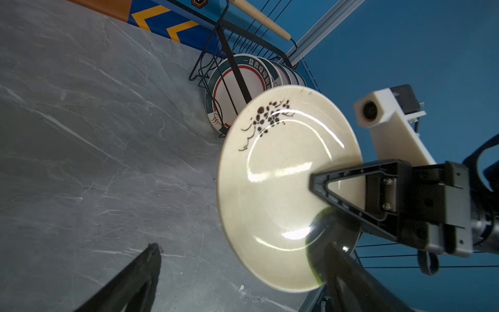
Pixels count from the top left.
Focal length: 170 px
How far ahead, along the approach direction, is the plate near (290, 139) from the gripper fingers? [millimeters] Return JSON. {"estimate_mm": 83}
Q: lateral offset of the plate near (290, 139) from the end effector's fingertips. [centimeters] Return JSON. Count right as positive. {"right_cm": 4.4}
